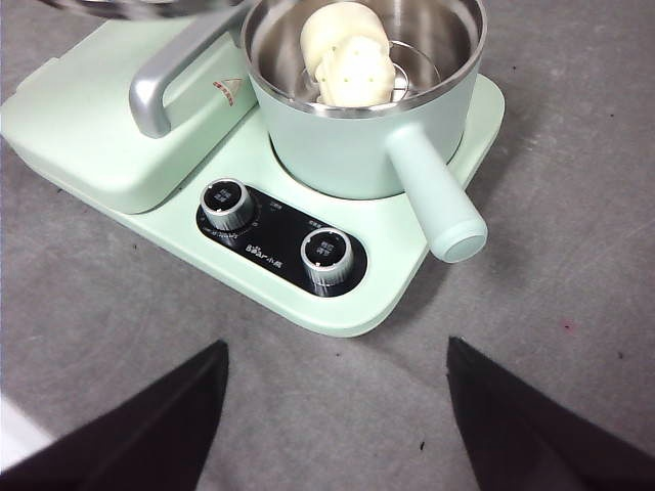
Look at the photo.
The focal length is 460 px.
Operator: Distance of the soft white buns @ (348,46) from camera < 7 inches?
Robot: Nope.
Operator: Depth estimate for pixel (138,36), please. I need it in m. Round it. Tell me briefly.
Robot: Pixel (138,36) is at a depth of 0.40 meters.
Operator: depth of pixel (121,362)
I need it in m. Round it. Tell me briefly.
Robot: In this image, the depth of pixel (121,362) is roughly 0.34 meters.
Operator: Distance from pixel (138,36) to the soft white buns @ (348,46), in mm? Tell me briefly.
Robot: The estimated distance from pixel (138,36) to the soft white buns @ (348,46) is 210 millimeters.
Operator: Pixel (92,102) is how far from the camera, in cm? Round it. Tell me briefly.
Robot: From the viewpoint of this photo, pixel (92,102) is 36 centimeters away.
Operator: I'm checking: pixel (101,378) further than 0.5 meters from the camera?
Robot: Nope.
